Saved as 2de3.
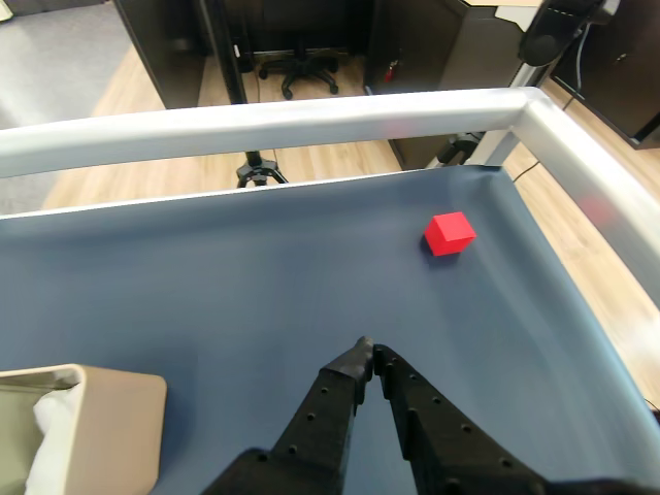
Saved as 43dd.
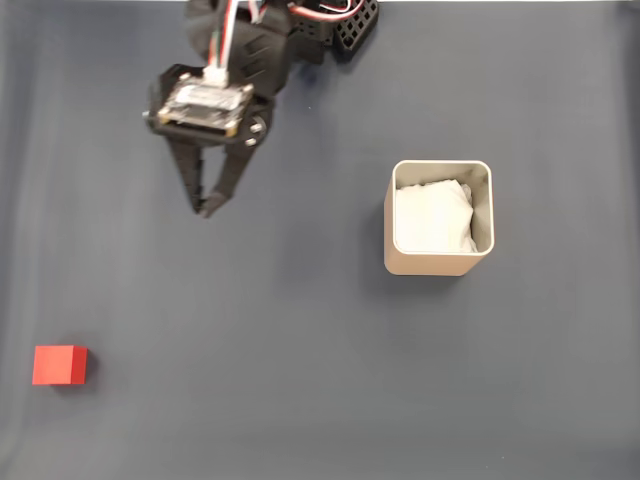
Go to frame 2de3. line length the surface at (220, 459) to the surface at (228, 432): 0.017 metres.
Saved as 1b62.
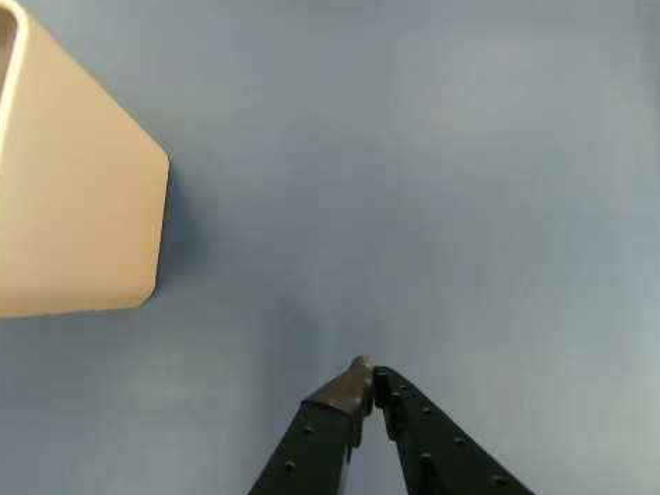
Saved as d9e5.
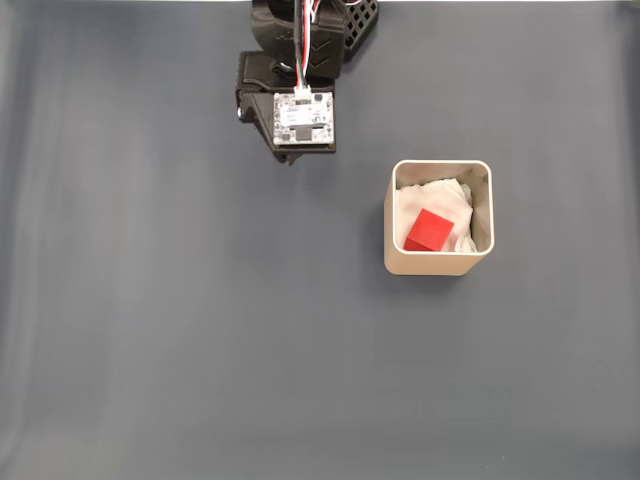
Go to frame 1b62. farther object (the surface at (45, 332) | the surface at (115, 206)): The surface at (45, 332).
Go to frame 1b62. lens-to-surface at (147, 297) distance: 0.205 metres.
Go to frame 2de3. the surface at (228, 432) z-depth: 0.235 metres.
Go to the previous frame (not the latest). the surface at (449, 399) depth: 0.207 metres.
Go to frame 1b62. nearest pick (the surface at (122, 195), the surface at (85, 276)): The surface at (85, 276).
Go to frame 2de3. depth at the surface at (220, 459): 0.224 metres.
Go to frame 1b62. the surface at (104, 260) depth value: 0.155 metres.
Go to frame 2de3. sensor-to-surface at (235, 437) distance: 0.233 metres.
